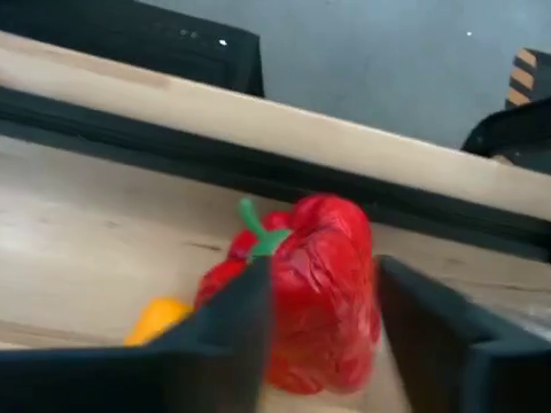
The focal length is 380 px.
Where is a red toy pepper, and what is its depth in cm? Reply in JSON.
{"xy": [313, 239], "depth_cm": 12.4}
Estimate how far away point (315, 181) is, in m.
0.17
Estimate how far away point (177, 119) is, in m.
0.17
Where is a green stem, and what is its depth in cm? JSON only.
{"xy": [255, 225], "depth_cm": 14.5}
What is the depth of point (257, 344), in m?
0.08
